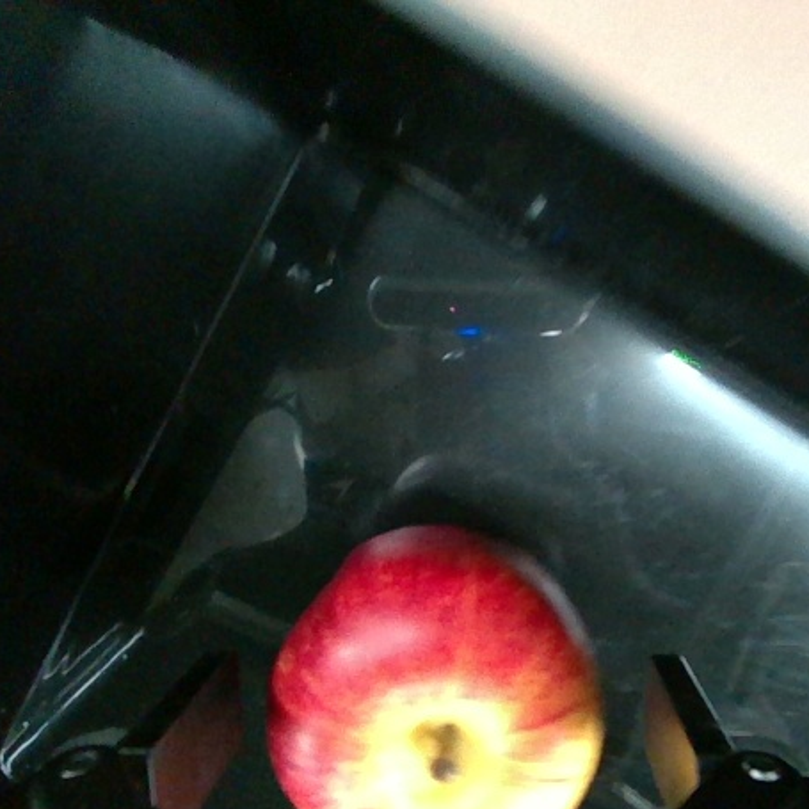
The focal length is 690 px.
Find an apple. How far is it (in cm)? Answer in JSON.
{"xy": [436, 712], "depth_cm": 13.0}
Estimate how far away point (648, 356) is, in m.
0.182
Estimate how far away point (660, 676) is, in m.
0.140
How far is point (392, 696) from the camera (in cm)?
12.9
